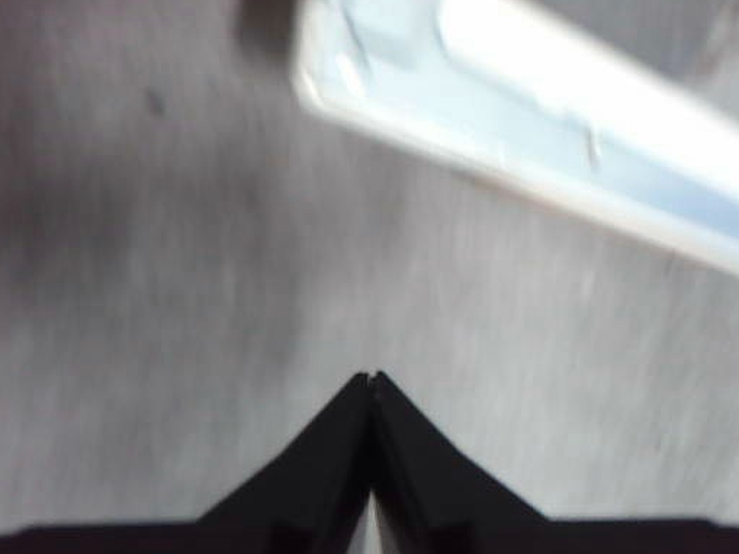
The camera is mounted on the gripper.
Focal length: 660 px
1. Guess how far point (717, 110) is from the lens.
Around 11.3 inches
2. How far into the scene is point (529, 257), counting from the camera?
Around 8.8 inches
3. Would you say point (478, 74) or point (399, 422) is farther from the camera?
Point (478, 74)
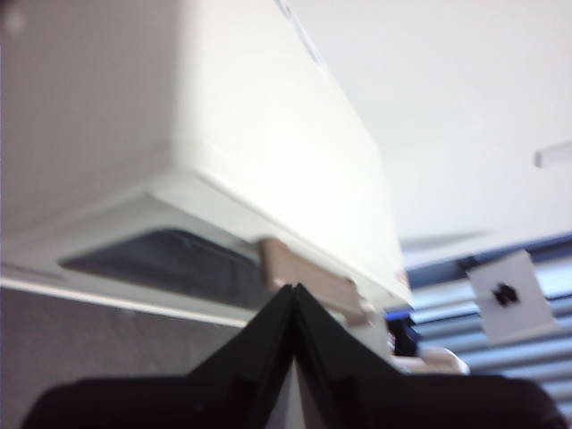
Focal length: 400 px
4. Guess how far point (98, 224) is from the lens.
Around 7.0 inches
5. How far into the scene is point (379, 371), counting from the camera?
Around 3.1 inches
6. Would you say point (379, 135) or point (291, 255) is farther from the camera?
Point (379, 135)
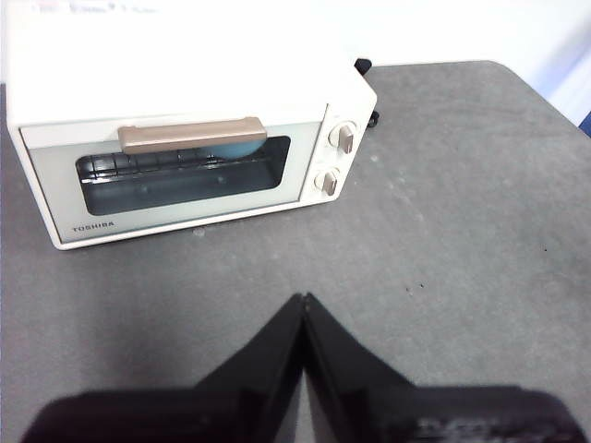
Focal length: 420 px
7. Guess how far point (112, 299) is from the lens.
Around 18.4 inches
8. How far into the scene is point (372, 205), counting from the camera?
Around 25.6 inches
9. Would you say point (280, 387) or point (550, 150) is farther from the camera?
Point (550, 150)
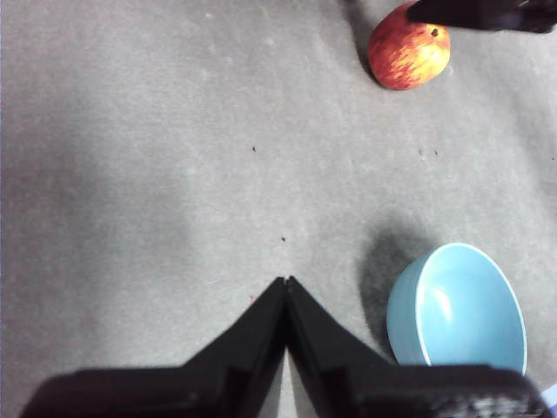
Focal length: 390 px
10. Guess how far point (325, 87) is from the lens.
Around 14.1 inches
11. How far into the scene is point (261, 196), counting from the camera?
Around 11.5 inches
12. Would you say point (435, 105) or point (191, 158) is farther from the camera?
Point (435, 105)
